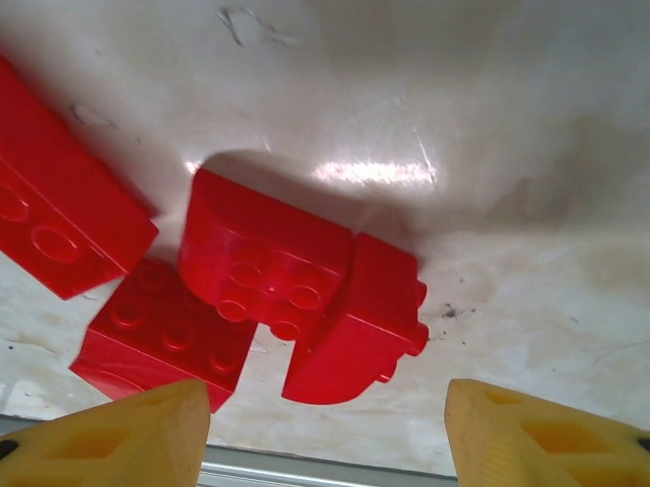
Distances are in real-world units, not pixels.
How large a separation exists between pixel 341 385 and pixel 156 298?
64 mm

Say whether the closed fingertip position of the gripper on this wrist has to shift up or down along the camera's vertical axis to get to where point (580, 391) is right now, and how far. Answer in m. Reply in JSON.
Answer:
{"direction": "down", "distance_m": 0.019}

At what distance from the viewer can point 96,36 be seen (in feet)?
0.301

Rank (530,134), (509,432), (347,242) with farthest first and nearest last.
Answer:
1. (347,242)
2. (530,134)
3. (509,432)

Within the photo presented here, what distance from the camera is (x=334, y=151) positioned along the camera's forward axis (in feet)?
0.333

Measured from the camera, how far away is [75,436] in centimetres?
6.8

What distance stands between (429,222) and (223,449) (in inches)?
7.96

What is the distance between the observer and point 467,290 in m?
0.125

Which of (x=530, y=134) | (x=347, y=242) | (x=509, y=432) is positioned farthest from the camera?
(x=347, y=242)

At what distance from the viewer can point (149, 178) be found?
116 millimetres

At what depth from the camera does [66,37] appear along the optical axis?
93 millimetres

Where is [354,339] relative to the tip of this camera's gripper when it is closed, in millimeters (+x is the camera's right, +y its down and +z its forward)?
(7, -13, 5)

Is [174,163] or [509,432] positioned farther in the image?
[174,163]

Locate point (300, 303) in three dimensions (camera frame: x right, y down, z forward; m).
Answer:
(-0.007, 0.015, 0.104)

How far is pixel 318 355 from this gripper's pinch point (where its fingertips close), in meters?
0.014

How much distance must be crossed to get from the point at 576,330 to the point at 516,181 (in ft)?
0.206

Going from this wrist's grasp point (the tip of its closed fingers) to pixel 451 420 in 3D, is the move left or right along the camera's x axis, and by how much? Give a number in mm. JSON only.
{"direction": "right", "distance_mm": 28}

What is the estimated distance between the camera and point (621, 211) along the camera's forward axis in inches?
3.94

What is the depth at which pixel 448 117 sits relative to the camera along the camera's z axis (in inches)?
3.61

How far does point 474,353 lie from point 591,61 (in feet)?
0.326

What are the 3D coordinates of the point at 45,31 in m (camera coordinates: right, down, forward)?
(-0.066, -0.051, 0.093)

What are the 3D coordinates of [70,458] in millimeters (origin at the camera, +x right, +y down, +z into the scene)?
(-40, 33, 63)

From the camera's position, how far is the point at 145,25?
0.089m

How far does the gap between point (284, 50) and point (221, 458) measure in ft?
0.790

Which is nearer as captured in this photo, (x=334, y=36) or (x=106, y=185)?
(x=334, y=36)

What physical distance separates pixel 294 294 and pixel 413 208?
0.040 meters
